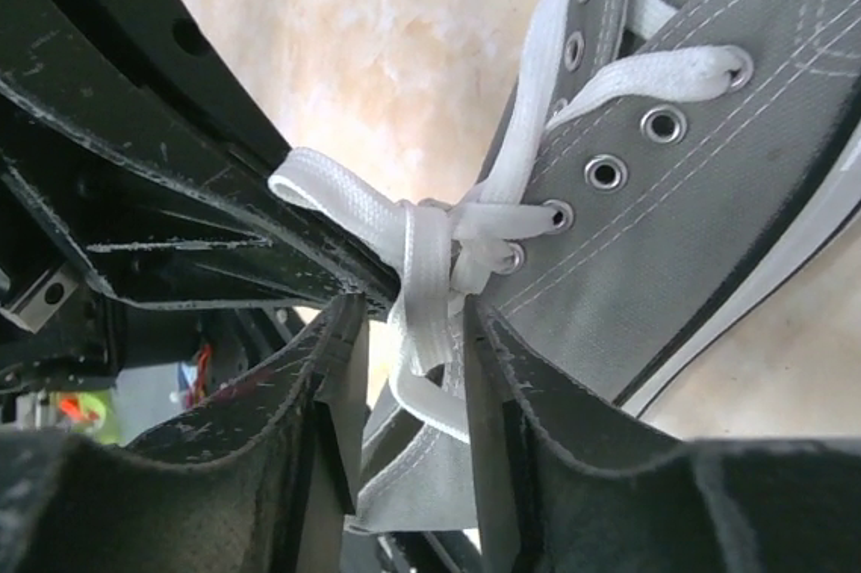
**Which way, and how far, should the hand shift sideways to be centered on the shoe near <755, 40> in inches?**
2.6 right

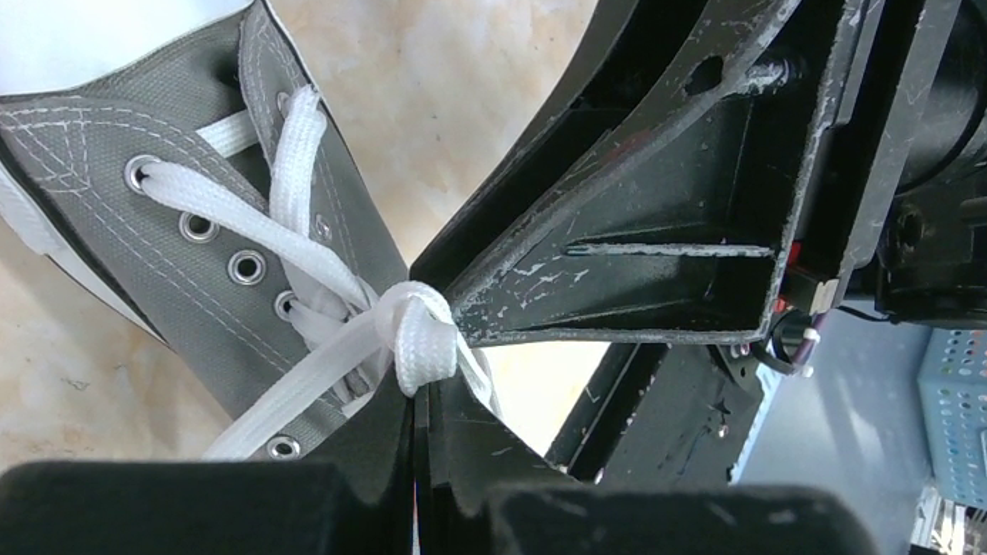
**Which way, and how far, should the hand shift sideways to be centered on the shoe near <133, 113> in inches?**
2.5 left

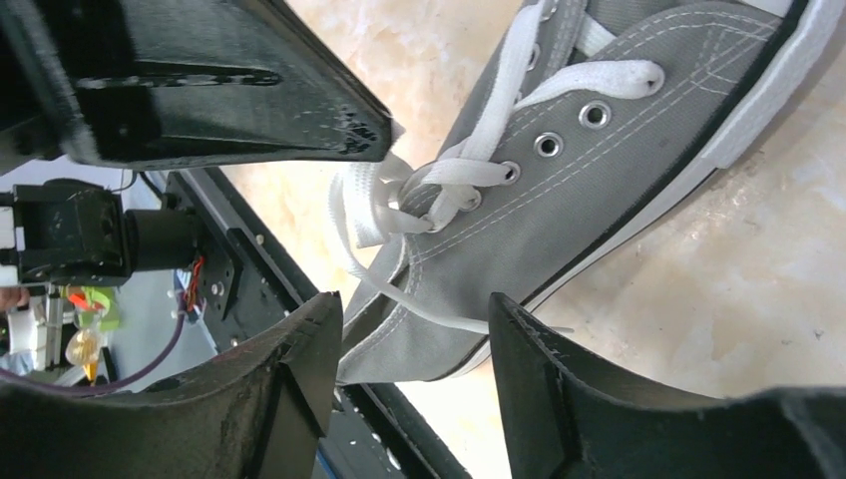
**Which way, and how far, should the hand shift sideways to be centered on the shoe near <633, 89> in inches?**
2.5 right

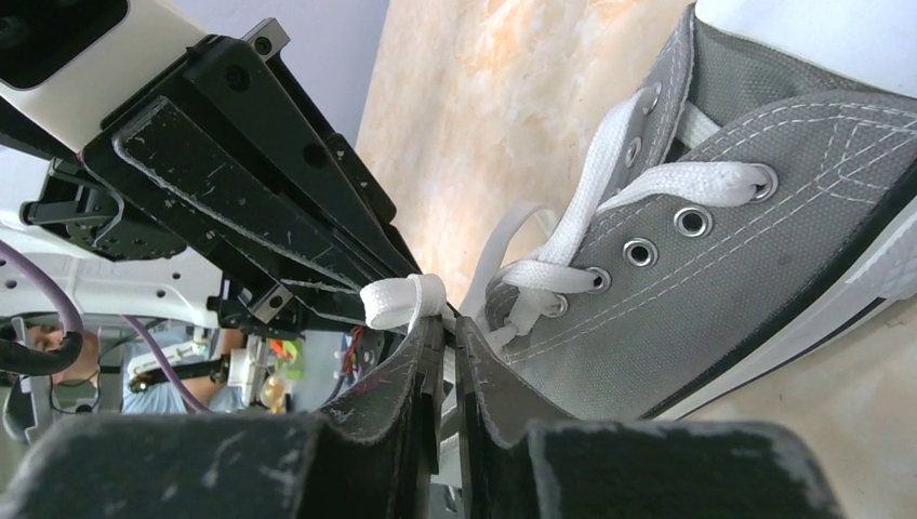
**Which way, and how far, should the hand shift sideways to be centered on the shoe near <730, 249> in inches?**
2.8 right

